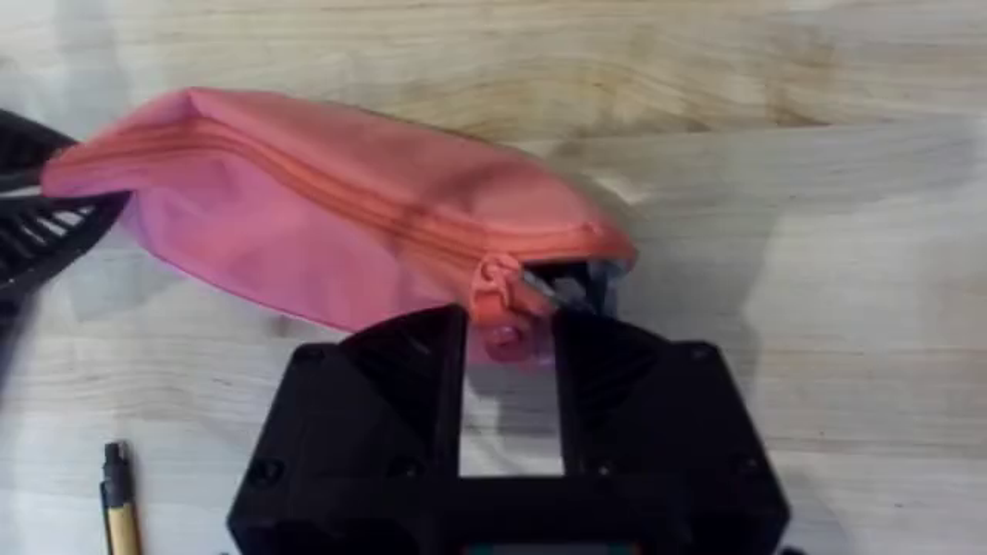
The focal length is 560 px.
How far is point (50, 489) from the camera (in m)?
0.314
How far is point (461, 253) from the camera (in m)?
0.196
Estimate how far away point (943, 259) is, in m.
0.226
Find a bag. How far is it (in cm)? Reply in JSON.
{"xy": [347, 215], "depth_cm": 20.3}
